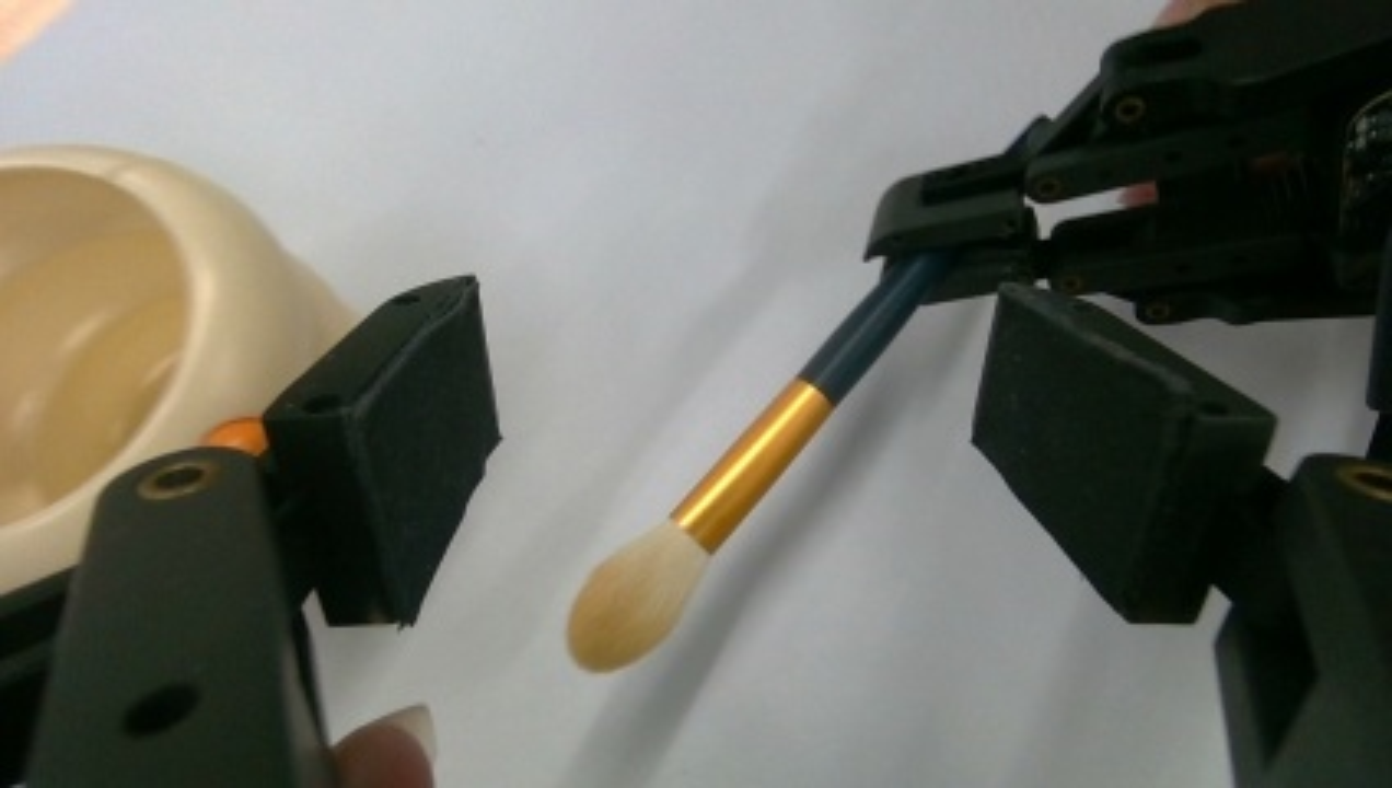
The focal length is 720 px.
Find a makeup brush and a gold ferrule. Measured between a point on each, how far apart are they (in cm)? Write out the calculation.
Makeup brush: pixel (635, 592), depth ≈ 15.4 cm
Gold ferrule: pixel (714, 510), depth ≈ 16.1 cm
Gap across the image ≈ 2.4 cm
Depth gap = 16.1 - 15.4 = 0.7 cm
Straight-line distance = sqrt(gap across the image^2 + depth gap^2) = sqrt(2.4^2 + 0.7^2) = 2.5 cm
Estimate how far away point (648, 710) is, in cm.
21.2
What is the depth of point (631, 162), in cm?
27.1
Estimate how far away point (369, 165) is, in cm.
26.7
